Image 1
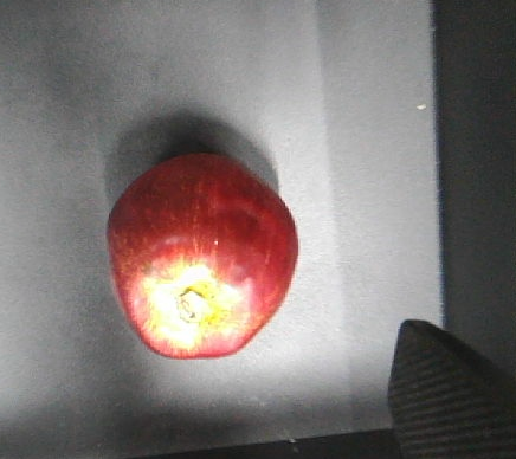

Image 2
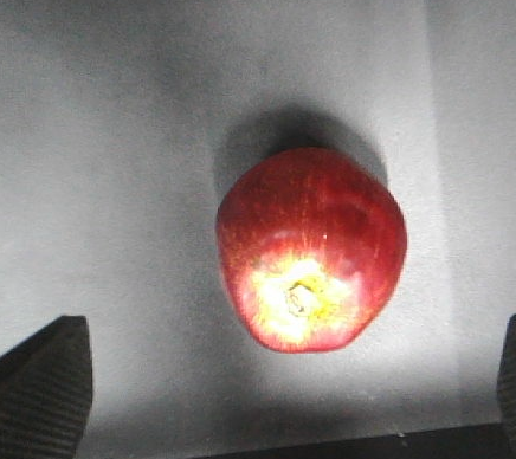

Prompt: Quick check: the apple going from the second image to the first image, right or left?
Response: Left.

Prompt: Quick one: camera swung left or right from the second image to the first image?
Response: Right.

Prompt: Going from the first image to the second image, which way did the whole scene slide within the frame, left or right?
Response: Right.

